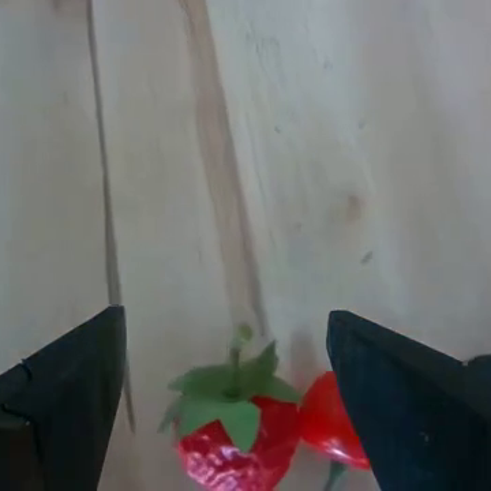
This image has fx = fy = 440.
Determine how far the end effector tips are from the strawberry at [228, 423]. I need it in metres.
0.024
